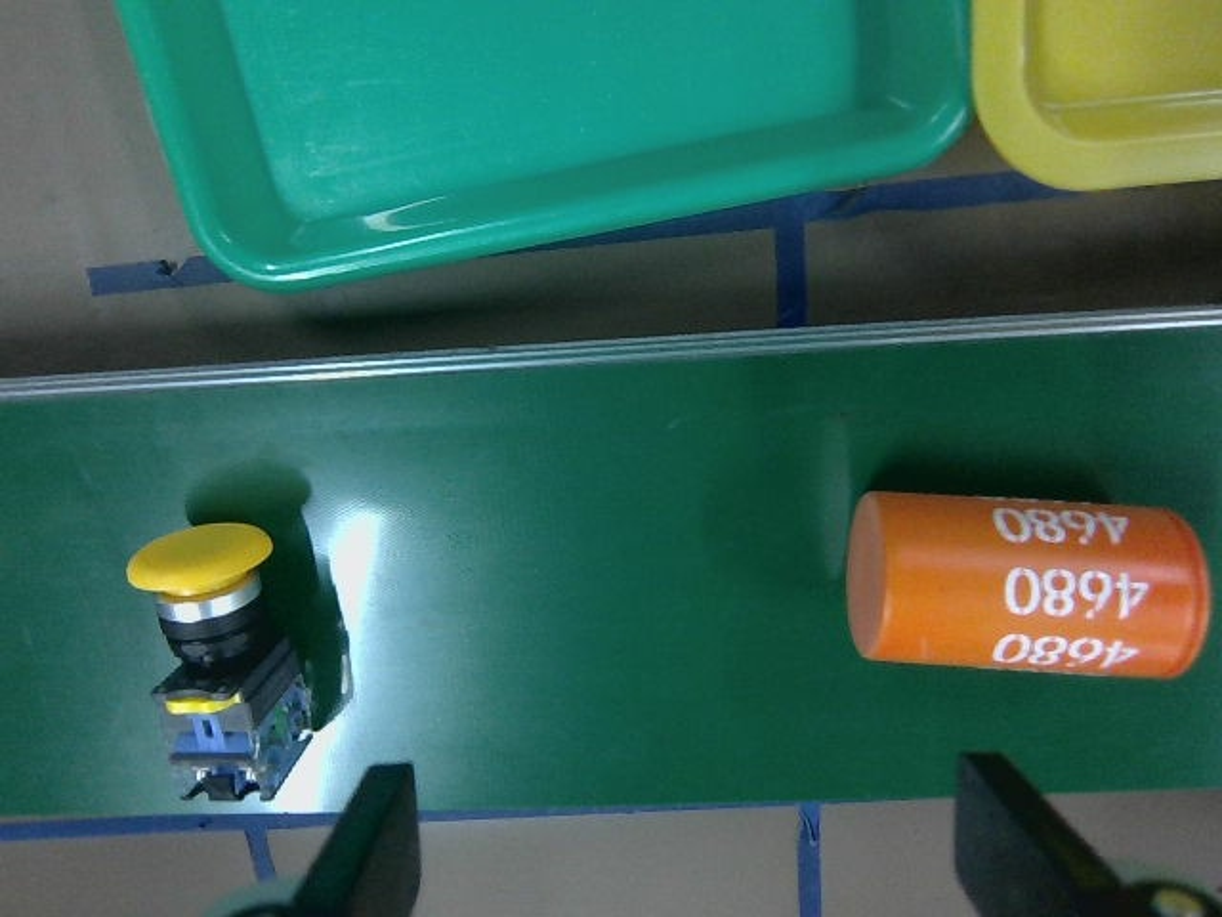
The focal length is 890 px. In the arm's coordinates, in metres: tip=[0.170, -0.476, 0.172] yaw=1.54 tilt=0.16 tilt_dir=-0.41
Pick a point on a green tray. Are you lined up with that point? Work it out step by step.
Green tray: pixel (346, 142)
Where the gripper would land: (676, 557)
Error right in the picture ~ -0.109 m
Error up in the picture ~ 0.125 m
Picture right, in the arm's axes = (cos(yaw), sin(yaw)) = (cos(1.54), sin(1.54)) = (0.031, 1.000)
Picture up, in the arm's axes = (-sin(yaw), cos(yaw)) = (-1.000, 0.031)
Move = error right * picture right + error up * picture up = -0.109 * (0.031, 1.000) + 0.125 * (-1.000, 0.031) = (-0.128, -0.105) m
New position = tip + move = (0.170, -0.476) + (-0.128, -0.105) = (0.042, -0.581) m
Distance to move = sqrt((-0.128)**2 + (-0.105)**2) = 0.166 m
Lined up (within 0.02 m)? 0.166 >= 0.02, so no
